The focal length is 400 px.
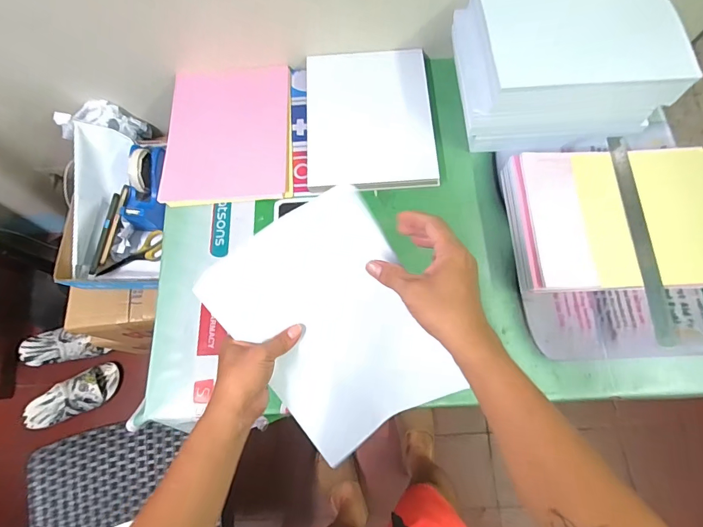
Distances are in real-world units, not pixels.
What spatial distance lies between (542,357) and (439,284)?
0.333 metres

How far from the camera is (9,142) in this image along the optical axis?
38.70 inches

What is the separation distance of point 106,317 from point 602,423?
1.394m

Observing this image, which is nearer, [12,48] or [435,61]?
[435,61]

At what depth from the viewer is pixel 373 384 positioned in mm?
512

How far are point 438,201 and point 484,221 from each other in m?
0.081

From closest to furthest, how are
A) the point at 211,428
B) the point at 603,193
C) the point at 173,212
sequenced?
the point at 211,428, the point at 603,193, the point at 173,212

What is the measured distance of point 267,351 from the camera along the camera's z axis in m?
0.432

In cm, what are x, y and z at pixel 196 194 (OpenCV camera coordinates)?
(-28.1, -12.4, 71.8)

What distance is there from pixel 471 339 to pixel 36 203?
4.498ft

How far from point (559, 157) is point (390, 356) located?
15.45 inches

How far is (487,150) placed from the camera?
67.8cm

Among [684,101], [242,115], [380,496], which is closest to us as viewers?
[242,115]

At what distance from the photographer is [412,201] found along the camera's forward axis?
669 millimetres

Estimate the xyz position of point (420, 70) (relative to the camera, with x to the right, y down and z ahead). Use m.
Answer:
(0.124, -0.346, 0.714)

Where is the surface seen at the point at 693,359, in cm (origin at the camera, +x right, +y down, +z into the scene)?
(48.9, 13.8, 56.8)

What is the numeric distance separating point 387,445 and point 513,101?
1.010 m

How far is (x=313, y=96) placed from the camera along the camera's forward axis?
2.314ft

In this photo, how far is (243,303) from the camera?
1.535 feet

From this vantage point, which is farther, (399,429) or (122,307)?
(399,429)

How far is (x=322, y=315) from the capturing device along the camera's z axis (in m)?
0.509

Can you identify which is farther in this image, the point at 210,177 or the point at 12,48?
the point at 12,48

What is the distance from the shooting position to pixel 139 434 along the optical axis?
823 mm
